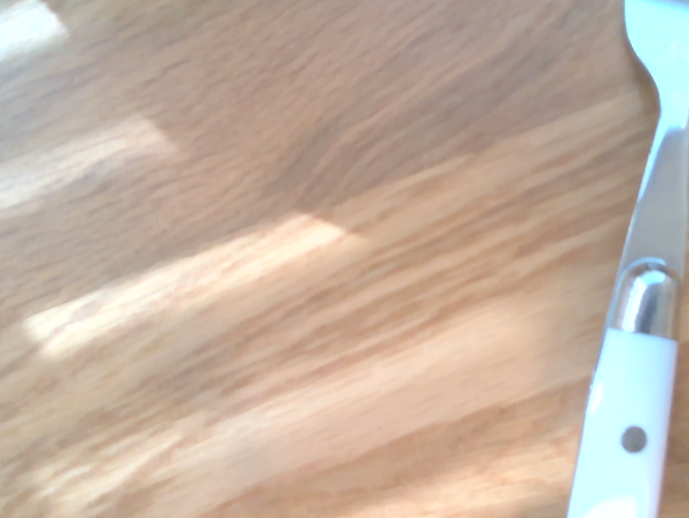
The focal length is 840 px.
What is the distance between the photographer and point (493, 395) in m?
0.164

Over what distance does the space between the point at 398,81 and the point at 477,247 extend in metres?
0.036

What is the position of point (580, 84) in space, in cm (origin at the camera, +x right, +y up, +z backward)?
(4.6, 3.4, -16.2)

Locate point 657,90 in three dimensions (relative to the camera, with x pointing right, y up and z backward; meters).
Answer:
(0.060, 0.032, -0.160)

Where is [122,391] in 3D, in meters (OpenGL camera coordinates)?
(-0.044, -0.026, -0.171)

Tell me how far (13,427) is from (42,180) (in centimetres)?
4.9

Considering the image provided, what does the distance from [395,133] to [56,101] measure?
0.068 m

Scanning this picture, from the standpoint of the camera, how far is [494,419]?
16.4 centimetres

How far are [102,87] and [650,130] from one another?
0.354 ft

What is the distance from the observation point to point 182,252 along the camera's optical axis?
17.0 centimetres

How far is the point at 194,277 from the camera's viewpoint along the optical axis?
0.169 m

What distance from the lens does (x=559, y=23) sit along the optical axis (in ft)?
0.534

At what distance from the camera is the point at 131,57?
6.71 inches

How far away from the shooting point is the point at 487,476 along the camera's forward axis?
0.537 ft

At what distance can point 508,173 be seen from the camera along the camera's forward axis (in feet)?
0.537

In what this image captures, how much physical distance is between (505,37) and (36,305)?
106 mm

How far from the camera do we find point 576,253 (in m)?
0.163

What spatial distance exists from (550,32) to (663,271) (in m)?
0.051
